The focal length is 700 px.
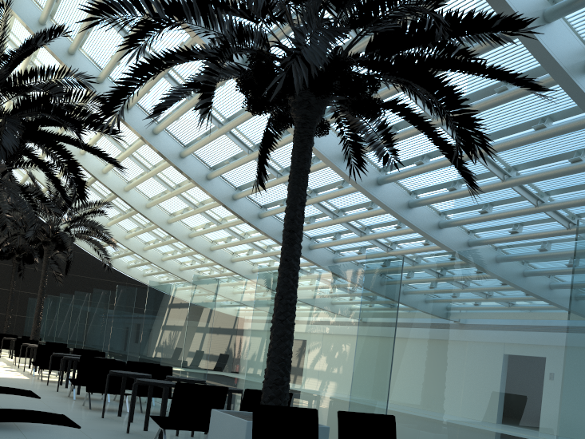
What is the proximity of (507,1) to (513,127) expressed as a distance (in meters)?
3.43

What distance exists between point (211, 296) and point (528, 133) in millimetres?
6182

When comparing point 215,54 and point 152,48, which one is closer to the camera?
point 215,54

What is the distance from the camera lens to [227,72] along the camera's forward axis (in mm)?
9063

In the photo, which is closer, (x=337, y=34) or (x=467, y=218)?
(x=337, y=34)

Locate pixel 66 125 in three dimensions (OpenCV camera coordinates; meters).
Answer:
(-3.65, -1.49, 11.53)

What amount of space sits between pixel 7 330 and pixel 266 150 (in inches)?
1009

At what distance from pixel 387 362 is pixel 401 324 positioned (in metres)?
0.46

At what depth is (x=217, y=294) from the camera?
1293cm

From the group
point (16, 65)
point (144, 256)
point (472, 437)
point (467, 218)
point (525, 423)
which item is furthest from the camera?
point (144, 256)

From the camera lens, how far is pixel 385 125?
32.8 ft

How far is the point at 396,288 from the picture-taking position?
7951 mm

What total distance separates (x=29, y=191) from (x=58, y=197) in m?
7.36

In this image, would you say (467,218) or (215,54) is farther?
(467,218)

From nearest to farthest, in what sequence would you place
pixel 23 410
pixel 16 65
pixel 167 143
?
1. pixel 23 410
2. pixel 16 65
3. pixel 167 143

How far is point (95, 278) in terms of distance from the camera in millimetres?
36723

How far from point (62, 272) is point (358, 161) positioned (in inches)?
1136

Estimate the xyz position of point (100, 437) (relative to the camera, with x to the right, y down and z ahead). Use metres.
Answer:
(-2.51, 2.84, 8.80)

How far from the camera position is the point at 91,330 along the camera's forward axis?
20.0m

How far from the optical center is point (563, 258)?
602cm

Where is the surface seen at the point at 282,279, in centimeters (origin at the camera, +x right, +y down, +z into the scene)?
(-12, 69, 791)

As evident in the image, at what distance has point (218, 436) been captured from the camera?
24.5 feet

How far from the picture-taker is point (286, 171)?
59.1ft
